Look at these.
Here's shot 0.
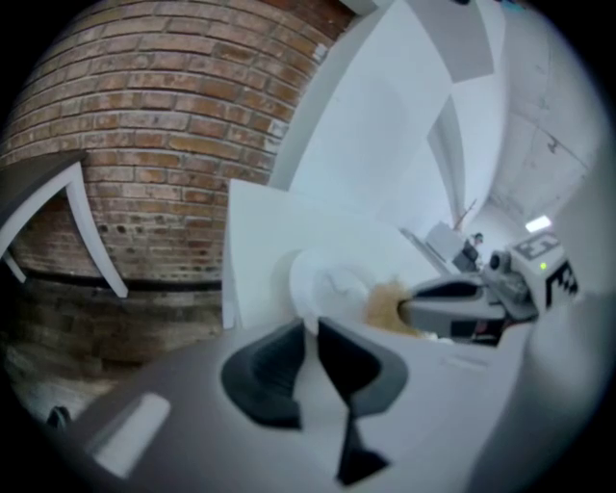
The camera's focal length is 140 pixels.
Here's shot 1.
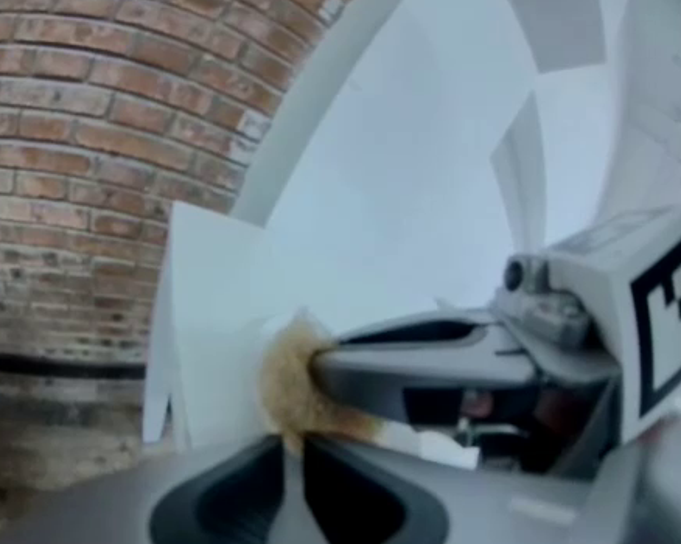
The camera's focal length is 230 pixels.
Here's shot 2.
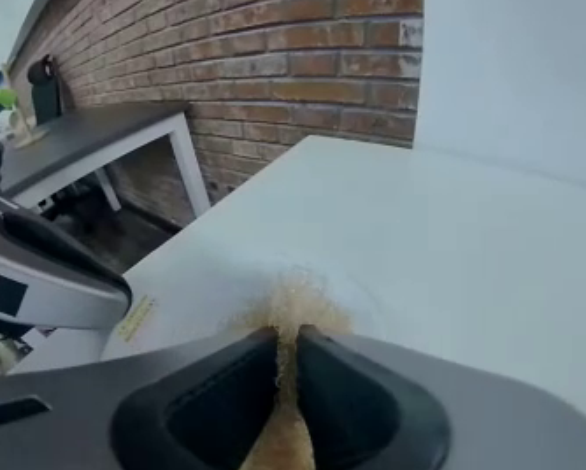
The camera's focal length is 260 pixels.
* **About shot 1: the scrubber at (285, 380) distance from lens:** 11.3 cm
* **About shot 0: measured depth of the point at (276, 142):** 41.9 cm
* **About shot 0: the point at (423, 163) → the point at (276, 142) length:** 94.3 cm
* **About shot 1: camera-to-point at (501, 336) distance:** 10.3 cm
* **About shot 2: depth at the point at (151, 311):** 16.5 cm
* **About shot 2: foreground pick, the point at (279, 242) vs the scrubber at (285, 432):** the scrubber at (285, 432)
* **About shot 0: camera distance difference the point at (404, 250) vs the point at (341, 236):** 18.0 cm
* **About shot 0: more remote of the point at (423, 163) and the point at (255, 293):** the point at (423, 163)
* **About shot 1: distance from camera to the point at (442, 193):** 54.5 cm
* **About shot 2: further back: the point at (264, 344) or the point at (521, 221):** the point at (521, 221)
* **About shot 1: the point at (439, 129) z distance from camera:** 43.4 cm
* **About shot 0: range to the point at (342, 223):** 36.4 cm
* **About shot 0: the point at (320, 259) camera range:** 18.6 cm
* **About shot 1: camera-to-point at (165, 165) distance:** 37.1 cm
